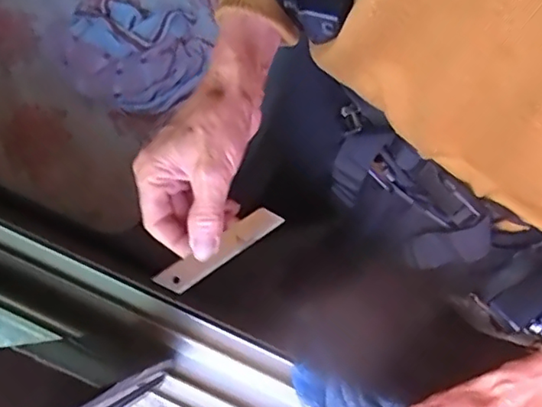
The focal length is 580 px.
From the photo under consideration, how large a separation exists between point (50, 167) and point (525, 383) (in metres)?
0.904

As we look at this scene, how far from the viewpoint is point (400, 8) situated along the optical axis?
306 millimetres

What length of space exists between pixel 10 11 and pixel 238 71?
0.916 m

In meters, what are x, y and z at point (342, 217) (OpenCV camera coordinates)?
(0.177, 0.035, 1.434)

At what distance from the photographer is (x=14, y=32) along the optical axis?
3.634ft

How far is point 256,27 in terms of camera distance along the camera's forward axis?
1.321 feet

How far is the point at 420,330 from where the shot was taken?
4.457 feet

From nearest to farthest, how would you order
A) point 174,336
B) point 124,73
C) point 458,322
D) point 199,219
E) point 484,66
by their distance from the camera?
point 484,66, point 199,219, point 174,336, point 124,73, point 458,322

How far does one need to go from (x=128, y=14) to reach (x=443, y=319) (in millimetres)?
959

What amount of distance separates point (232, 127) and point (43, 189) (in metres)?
0.786

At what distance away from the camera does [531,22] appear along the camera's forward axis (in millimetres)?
236

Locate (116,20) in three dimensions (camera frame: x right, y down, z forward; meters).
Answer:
(-0.287, -0.340, 1.067)

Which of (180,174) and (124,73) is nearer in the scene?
(180,174)

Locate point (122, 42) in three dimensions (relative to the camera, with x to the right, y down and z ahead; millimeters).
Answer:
(-269, -292, 1044)

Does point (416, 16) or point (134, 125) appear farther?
point (134, 125)

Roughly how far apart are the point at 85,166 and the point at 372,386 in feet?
2.643

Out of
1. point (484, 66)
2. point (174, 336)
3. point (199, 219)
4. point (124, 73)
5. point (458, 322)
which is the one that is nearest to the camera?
point (484, 66)

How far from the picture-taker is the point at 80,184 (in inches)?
41.95

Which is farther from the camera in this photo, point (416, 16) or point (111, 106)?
point (111, 106)

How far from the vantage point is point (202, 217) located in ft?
1.259

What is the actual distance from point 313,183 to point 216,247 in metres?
1.040

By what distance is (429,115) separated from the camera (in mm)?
372

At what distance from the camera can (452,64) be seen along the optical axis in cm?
30.3
